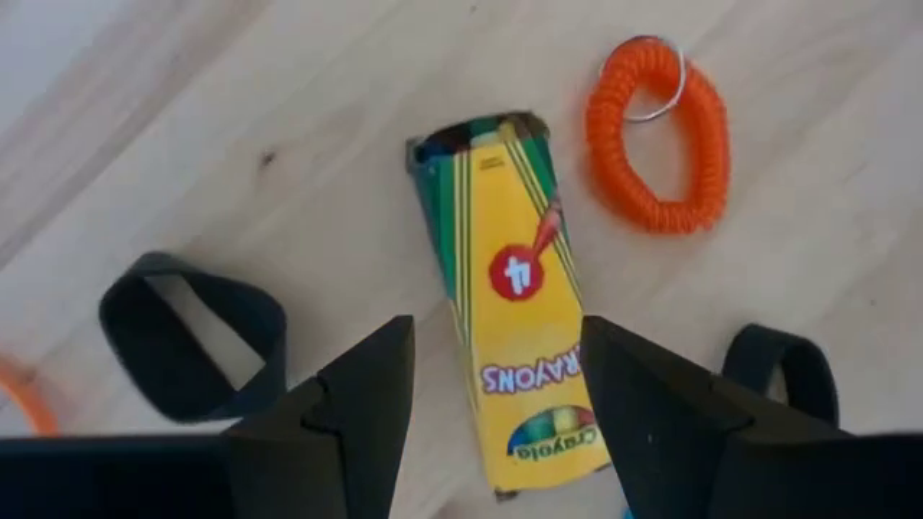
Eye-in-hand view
Suppose the image is mirrored across its horizontal midline. Is the orange coil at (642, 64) then right or left of centre? right
Which way should a virtual pan shift the view, left or right, so that the orange coil drifts toward the edge? left
